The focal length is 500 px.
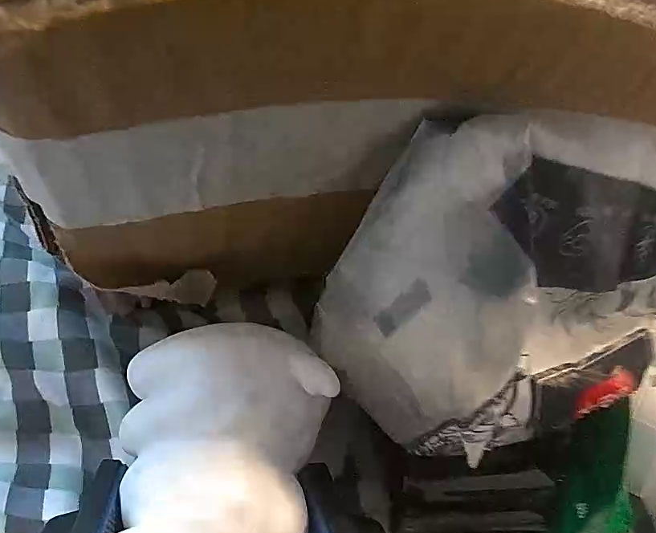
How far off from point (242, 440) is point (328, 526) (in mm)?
24

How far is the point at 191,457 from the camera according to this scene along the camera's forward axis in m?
0.08

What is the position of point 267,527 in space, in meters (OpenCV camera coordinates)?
(-0.009, 0.047, 0.080)

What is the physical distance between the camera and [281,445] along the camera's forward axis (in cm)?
9.4

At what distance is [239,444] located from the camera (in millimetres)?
89

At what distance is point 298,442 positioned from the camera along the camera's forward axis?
9.8 centimetres

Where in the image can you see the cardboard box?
(310, 72)

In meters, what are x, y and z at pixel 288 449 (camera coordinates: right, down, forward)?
(-0.007, 0.037, 0.096)

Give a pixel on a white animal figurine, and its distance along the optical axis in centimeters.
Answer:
(222, 449), 8.6 centimeters

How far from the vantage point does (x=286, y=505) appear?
0.277 ft

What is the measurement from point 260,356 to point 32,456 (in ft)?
0.28

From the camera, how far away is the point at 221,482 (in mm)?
81

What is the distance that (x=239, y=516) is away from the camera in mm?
79

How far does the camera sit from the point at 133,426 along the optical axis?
0.302 feet
